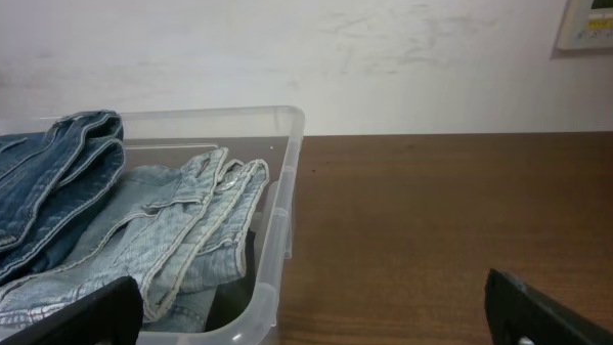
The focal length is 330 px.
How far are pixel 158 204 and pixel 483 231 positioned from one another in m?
0.339

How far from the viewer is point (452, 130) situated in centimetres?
61.2

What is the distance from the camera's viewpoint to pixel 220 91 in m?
0.608

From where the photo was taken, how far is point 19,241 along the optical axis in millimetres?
196

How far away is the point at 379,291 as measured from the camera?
0.309 meters

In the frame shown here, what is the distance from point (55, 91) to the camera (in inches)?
24.90

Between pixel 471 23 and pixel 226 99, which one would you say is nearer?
pixel 471 23

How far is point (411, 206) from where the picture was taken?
0.423 meters

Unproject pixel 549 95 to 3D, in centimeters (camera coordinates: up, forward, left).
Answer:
(13.0, 56.7, -41.0)

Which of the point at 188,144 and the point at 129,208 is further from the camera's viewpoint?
the point at 188,144

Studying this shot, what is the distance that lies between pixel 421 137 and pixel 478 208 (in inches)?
8.70

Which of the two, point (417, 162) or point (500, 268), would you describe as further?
point (417, 162)

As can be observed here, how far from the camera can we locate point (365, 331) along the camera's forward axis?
0.275 metres

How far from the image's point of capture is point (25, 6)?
1.841 ft

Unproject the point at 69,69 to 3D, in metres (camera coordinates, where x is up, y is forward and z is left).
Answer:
(0.194, 0.608, 0.446)

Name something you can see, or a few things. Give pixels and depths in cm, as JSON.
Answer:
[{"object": "small white framed panel", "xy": [597, 19], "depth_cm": 49.6}, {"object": "light jeans", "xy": [169, 230], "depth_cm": 20.9}]

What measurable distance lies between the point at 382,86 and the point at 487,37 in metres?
0.176

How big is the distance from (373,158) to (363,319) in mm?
307
